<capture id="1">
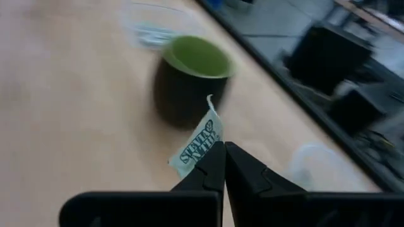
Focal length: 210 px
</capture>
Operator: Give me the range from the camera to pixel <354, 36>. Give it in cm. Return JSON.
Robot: {"answer_cm": 185.1}
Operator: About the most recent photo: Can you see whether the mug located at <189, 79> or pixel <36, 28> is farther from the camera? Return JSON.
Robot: {"answer": "pixel <36, 28>"}
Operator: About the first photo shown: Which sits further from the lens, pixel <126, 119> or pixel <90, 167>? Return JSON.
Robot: {"answer": "pixel <126, 119>"}
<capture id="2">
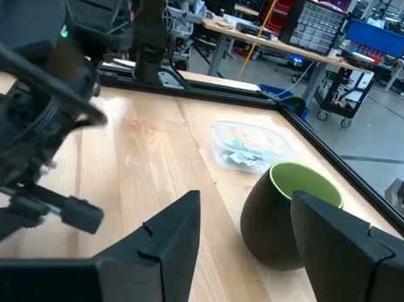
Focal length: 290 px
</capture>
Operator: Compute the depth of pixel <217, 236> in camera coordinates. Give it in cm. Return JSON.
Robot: {"answer_cm": 34.9}
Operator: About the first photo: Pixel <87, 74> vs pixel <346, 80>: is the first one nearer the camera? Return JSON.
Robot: {"answer": true}
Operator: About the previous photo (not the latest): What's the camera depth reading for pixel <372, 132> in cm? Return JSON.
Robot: {"answer_cm": 218.3}
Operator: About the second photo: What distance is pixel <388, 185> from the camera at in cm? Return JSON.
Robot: {"answer_cm": 233.5}
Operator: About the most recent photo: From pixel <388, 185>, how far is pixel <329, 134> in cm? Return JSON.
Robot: {"answer_cm": 80.1}
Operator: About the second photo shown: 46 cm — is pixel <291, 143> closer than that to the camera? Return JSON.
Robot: {"answer": false}
